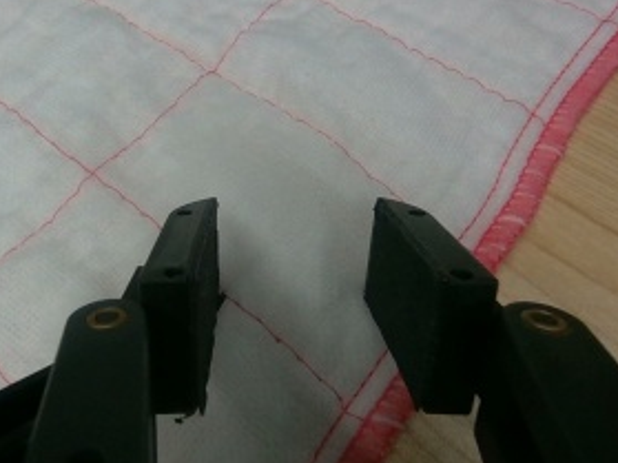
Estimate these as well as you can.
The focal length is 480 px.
| the surface at (322, 439) depth value | 9.8 centimeters |
| depth order the surface at (430, 67) vs the surface at (171, 297) - farther | the surface at (430, 67) |
| depth at the surface at (273, 21) | 14.7 centimeters |
| the surface at (382, 224) distance to camera | 9.1 centimeters |
